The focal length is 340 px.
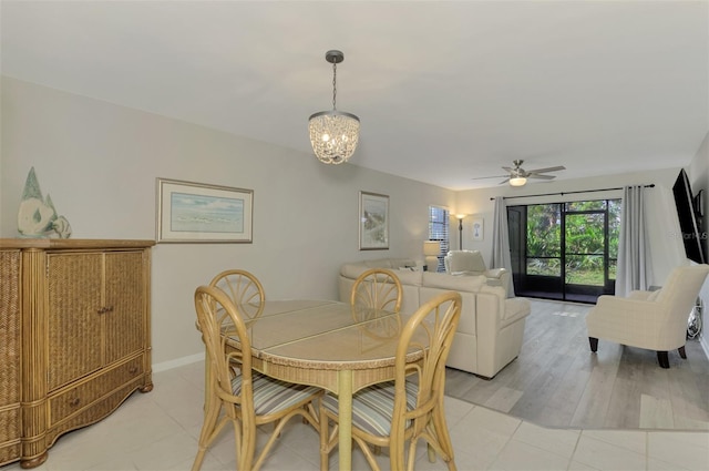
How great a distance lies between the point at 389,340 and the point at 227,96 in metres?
2.26

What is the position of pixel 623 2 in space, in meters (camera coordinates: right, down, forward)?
(1.29, -1.12, 1.62)

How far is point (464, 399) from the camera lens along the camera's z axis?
2.57 metres

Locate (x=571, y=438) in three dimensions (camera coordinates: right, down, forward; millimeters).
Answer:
(1328, 1243, 2072)

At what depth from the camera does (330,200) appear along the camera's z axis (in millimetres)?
4711

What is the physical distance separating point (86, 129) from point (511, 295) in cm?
689

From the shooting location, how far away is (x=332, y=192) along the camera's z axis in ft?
15.6

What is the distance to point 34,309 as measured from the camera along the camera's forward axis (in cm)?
188

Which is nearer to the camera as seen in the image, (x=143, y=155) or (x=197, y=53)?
(x=197, y=53)

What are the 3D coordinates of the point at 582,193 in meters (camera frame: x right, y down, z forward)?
(4.14, -0.77, 6.15)

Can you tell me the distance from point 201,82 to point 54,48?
80 cm

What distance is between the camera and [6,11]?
1.70 m

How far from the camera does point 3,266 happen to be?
180 cm

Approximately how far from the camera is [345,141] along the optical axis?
209 centimetres

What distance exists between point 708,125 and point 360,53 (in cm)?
366

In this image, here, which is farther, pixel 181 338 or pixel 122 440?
pixel 181 338

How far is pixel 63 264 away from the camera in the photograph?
2031mm

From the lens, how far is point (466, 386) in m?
2.81

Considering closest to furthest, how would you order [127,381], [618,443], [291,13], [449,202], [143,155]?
[291,13] → [618,443] → [127,381] → [143,155] → [449,202]

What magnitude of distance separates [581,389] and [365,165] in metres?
3.71

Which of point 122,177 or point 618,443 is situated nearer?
point 618,443

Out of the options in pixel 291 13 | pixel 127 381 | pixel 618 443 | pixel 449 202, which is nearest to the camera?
pixel 291 13

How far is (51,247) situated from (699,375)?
199 inches
